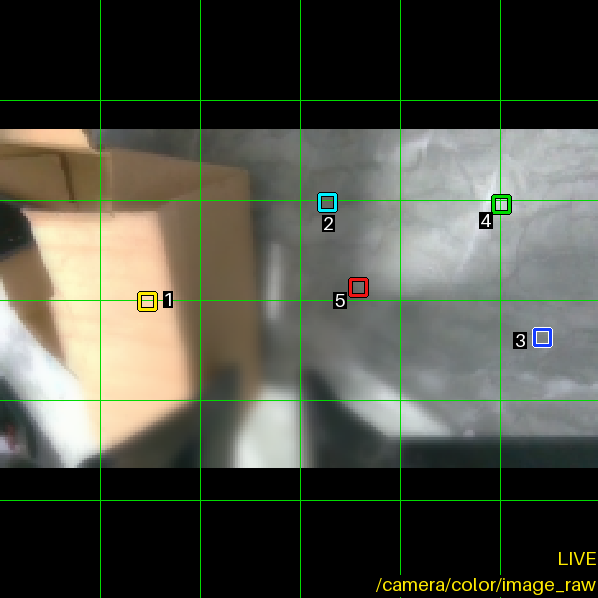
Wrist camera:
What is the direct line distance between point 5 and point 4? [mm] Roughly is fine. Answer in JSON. {"value_mm": 51}
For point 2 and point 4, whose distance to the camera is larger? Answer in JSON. {"value": "point 2"}
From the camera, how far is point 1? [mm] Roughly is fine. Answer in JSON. {"value_mm": 134}
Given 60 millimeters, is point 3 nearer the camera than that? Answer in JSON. {"value": false}
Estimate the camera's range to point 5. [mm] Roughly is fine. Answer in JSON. {"value_mm": 151}
